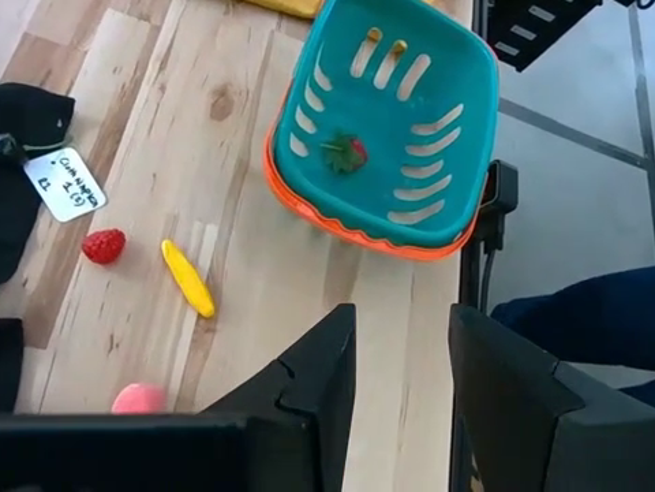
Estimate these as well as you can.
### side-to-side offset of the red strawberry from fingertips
7.8 inches left.

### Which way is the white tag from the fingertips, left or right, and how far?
9.3 inches left.

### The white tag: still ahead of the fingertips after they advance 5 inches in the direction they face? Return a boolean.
True

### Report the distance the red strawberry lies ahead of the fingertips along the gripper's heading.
7.6 inches.

